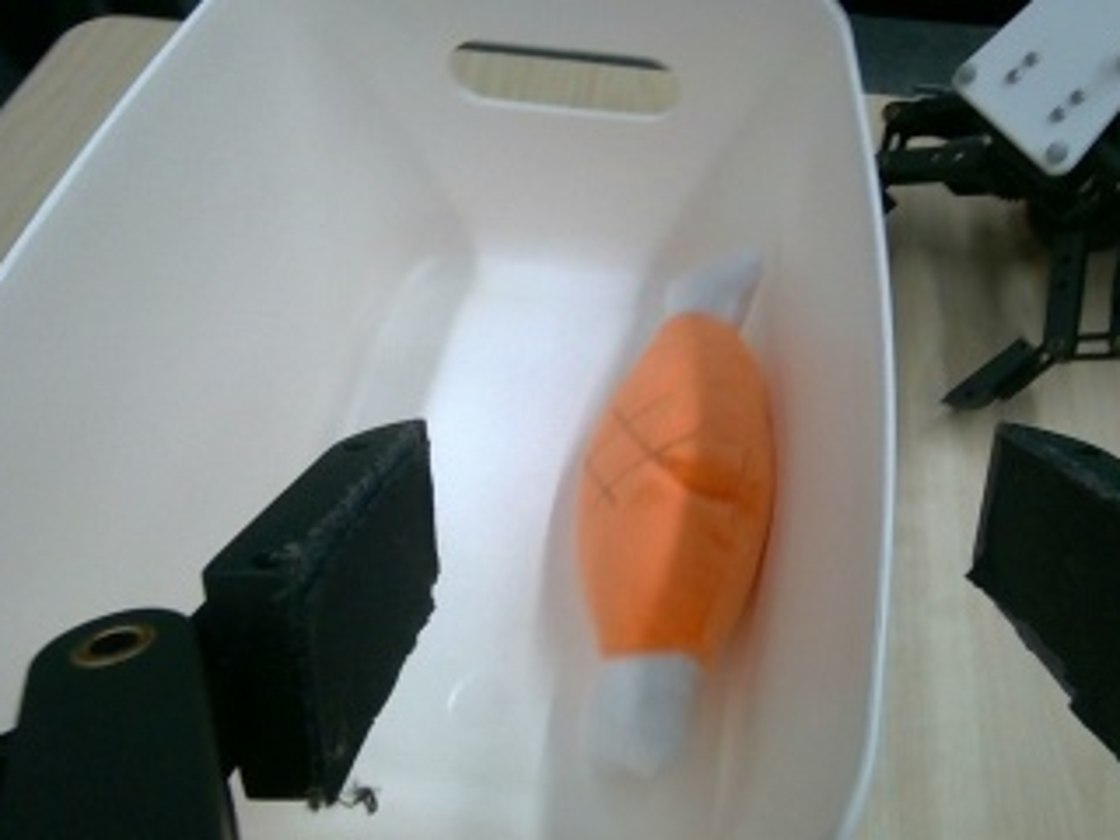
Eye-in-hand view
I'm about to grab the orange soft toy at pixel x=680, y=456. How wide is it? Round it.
It's about 6 centimeters across.

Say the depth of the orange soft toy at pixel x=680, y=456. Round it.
The camera is 23 centimeters from the orange soft toy at pixel x=680, y=456.

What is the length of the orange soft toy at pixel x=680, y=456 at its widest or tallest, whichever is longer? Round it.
Somewhere around 17 centimeters.

